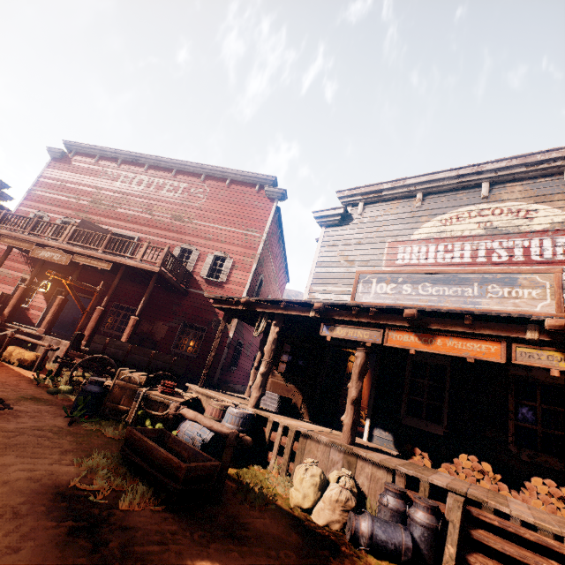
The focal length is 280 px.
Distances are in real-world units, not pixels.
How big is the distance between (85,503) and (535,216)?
398 inches

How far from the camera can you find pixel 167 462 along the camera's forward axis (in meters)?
3.68

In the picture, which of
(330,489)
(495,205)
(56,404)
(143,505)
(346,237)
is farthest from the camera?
(346,237)

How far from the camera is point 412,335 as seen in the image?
5.51 m

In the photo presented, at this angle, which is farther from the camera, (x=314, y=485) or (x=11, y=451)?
(x=314, y=485)

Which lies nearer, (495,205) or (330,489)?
(330,489)

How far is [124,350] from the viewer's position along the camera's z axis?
831 centimetres

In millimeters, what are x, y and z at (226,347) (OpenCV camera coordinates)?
(-2724, 3153, 13727)

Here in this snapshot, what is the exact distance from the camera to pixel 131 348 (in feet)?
27.5

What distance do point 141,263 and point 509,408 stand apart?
12.8m

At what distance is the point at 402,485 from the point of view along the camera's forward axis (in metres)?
4.66

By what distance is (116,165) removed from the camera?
18531 millimetres

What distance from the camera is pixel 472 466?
5.25m

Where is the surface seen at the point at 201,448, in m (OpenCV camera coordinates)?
(-1.56, 3.19, 5.44)

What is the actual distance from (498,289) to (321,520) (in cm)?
480

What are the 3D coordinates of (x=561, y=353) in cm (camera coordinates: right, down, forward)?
(420, 107, 425)

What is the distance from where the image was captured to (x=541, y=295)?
183 inches

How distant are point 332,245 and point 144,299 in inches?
320

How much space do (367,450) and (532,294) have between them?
4026mm

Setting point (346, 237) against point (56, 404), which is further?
point (346, 237)

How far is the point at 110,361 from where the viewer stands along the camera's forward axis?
802 centimetres

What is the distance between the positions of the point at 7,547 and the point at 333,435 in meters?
5.26

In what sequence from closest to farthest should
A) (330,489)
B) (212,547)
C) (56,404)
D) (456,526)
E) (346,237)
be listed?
(212,547) < (456,526) < (330,489) < (56,404) < (346,237)
